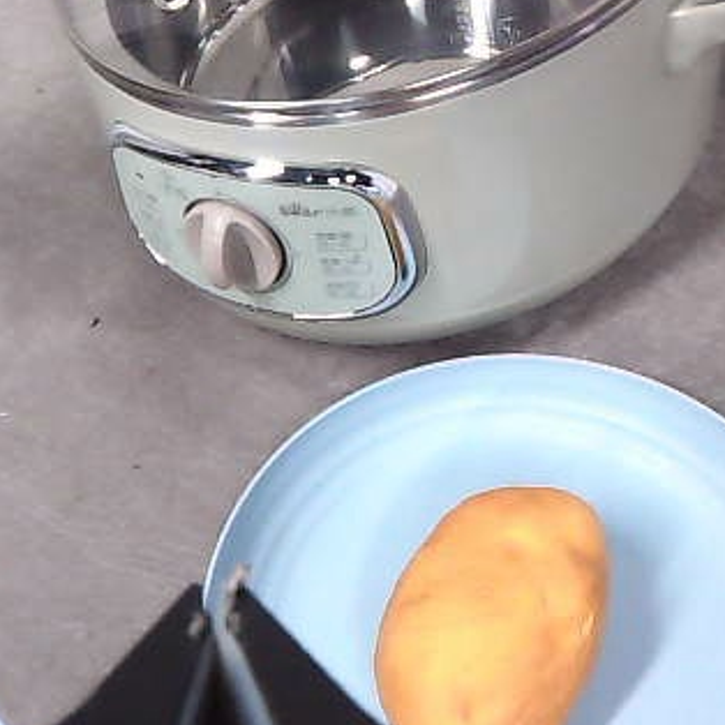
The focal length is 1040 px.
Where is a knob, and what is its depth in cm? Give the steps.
Location: (236, 250)
Endpoints: (211, 199), (260, 291)
Span in pixels = sqrt((260 - 211)**2 + (291 - 199)**2) = 104 px
Real span ~ 3.8 cm
Depth = focal length * real span / span in pixels = 1040 * 3.8 / 104 = 38.0 cm
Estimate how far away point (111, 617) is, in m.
0.40
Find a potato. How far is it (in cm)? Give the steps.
Location: (492, 619)
Endpoints: (397, 582), (590, 671)
Span in pixels = sqrt((590 - 397)**2 + (671 - 582)**2) = 213 px
Real span ~ 5.9 cm
Depth = focal length * real span / span in pixels = 1040 * 5.9 / 213 = 28.8 cm
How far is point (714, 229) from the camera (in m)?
0.41
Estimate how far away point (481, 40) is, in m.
0.47
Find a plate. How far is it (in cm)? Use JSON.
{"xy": [719, 707], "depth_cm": 31.9}
